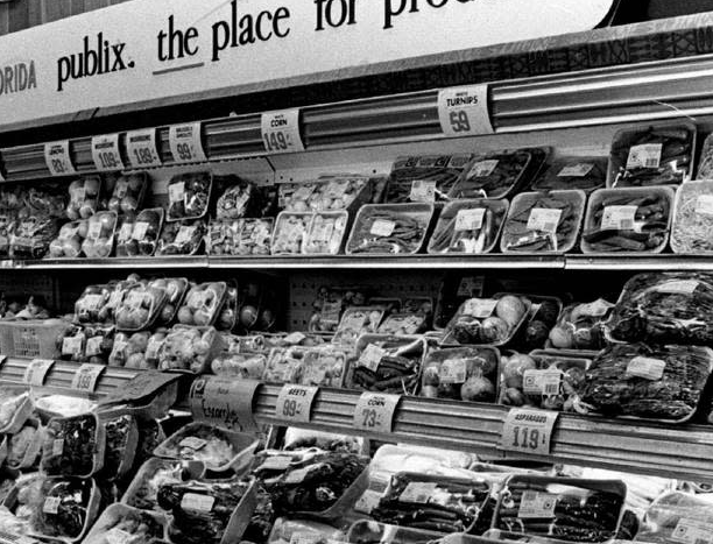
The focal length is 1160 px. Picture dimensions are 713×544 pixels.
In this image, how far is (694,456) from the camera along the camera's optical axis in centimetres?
239

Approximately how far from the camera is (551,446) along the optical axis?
2.57m

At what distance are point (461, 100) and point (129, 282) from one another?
5.18 ft

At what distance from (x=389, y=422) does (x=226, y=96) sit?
142cm

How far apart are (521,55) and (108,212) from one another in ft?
6.29

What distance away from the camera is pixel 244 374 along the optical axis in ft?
11.3

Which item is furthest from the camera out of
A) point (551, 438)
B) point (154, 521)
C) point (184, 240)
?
point (184, 240)

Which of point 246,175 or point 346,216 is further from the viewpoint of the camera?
point 246,175

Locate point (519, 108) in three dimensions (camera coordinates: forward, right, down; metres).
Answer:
(3.10, 0.42, -0.42)

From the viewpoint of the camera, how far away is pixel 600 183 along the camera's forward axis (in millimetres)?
3175

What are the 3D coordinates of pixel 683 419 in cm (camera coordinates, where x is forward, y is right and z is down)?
(247, 67, 31)

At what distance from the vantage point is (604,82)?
9.66ft

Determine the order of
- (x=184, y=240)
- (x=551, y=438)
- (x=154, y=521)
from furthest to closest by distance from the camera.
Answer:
(x=184, y=240)
(x=154, y=521)
(x=551, y=438)

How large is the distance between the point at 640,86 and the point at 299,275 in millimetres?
1526

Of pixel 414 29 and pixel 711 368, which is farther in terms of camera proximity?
pixel 414 29

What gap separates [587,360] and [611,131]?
0.74 m

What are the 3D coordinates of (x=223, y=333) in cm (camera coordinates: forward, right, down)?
(377, -43, 20)

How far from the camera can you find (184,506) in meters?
3.08

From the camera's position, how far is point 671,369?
257 centimetres

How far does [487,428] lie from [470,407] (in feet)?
0.29

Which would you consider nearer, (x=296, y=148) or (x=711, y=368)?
(x=711, y=368)

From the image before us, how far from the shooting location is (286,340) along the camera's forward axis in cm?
365

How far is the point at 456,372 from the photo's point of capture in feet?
9.73
